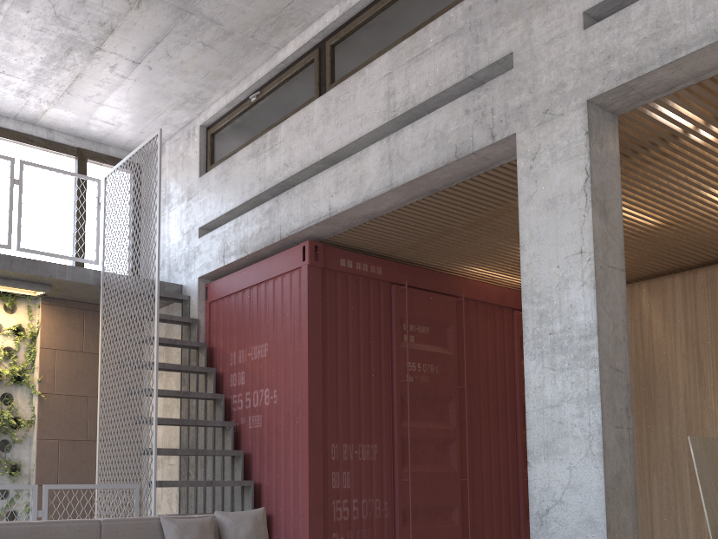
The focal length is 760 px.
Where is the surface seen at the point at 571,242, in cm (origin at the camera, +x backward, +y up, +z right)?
(-471, 15, 127)

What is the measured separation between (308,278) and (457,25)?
2.40 m

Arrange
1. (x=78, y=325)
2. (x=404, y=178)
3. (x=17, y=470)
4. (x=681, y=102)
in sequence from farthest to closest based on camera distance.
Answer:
(x=78, y=325) → (x=17, y=470) → (x=404, y=178) → (x=681, y=102)

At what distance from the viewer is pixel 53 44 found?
754cm

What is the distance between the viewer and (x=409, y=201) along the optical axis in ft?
20.8

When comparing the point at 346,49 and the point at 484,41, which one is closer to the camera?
the point at 484,41

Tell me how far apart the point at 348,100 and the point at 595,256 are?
2928mm

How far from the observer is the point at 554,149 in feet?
16.2

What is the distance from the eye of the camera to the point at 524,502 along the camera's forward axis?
323 inches

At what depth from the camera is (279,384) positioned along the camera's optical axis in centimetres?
705

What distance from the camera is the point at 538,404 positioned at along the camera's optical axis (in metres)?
4.66

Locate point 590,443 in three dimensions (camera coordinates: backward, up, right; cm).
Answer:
(-433, -99, 133)

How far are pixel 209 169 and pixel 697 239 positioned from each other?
5070mm

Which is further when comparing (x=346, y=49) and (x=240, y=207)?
(x=240, y=207)

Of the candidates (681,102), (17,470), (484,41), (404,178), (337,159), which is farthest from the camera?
(17,470)

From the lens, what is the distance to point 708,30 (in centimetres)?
433

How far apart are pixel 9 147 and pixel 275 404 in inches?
175

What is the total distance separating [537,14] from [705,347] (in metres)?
4.33

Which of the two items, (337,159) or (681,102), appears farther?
(337,159)

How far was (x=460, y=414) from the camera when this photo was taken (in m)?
7.90

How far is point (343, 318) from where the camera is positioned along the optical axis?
23.5 ft

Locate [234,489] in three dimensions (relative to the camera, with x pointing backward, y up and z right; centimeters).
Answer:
(-717, -212, -122)

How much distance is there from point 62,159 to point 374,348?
4.55 m
